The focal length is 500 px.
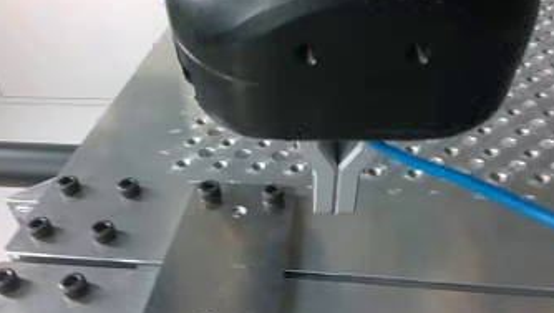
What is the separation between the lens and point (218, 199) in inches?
9.27

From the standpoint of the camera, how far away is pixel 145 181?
25.7 centimetres

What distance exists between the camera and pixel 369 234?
0.714ft

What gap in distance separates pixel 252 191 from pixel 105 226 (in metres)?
0.067

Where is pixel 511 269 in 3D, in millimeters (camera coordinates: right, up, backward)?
(94, -45, -198)

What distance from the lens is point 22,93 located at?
5.431 feet

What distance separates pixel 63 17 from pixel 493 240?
1.498 m

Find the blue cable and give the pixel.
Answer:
(516, 204)

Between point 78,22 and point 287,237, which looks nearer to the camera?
point 287,237

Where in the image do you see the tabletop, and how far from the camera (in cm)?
(453, 312), 18.3 cm

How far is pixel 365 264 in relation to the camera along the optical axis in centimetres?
20.5

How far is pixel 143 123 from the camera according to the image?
11.86 inches

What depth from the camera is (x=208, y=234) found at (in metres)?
0.218

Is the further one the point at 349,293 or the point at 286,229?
the point at 286,229

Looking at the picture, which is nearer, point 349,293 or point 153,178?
point 349,293

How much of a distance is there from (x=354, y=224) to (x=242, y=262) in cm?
5.4

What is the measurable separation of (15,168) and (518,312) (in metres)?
0.297

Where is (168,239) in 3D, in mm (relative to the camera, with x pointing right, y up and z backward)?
(-48, -36, -222)

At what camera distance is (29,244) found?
226 mm
